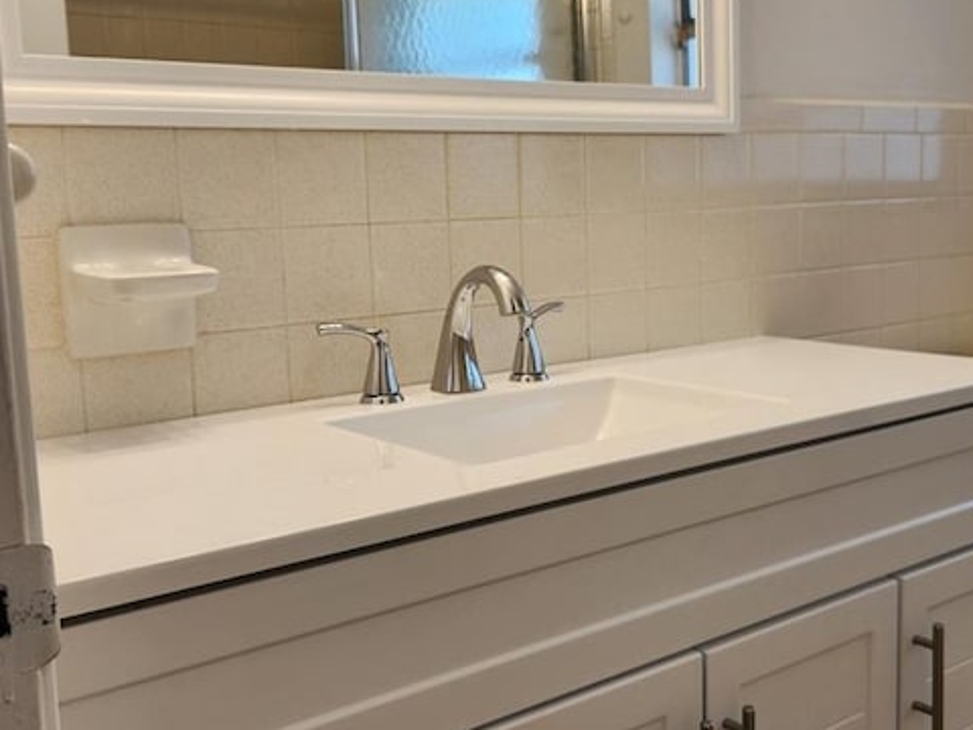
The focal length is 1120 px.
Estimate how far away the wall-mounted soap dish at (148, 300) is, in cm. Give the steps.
Opposite edges: (59, 281), (218, 281)
Actual span ≈ 16.0 cm
Span in the image = 218 - 59 = 159 px
Depth = focal length · actual span / span in the image = 1120 · 16.0 / 159 = 112.7 cm
